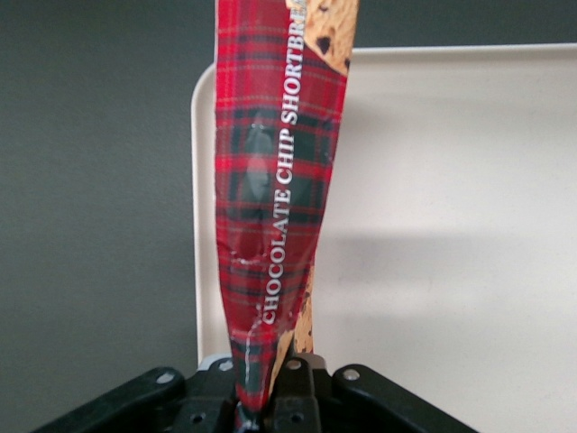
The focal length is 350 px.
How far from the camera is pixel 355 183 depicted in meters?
0.23

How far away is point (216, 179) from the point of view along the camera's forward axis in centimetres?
8.4

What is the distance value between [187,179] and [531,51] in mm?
232

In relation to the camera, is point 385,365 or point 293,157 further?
point 385,365

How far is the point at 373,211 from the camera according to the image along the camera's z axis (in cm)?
22.5

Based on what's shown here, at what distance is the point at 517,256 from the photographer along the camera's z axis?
8.80 inches

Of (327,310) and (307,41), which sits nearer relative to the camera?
(307,41)

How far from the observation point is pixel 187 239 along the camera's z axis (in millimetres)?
232

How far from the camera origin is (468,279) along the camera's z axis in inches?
8.88

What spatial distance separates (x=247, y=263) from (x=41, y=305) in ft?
0.75

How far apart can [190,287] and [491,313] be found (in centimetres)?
19.9

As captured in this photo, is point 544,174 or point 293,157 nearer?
point 293,157

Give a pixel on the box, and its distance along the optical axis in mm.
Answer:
(279, 198), 80 mm

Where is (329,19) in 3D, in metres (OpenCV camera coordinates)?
(0.008, -0.044, 0.076)

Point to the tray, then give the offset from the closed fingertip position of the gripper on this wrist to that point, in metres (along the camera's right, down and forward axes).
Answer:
(451, 225), offset (0.115, -0.049, 0.061)

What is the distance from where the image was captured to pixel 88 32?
228 millimetres

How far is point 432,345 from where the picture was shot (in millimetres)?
229

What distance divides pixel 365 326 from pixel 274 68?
0.19m

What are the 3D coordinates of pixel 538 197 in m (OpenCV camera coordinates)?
(0.158, -0.015, 0.221)
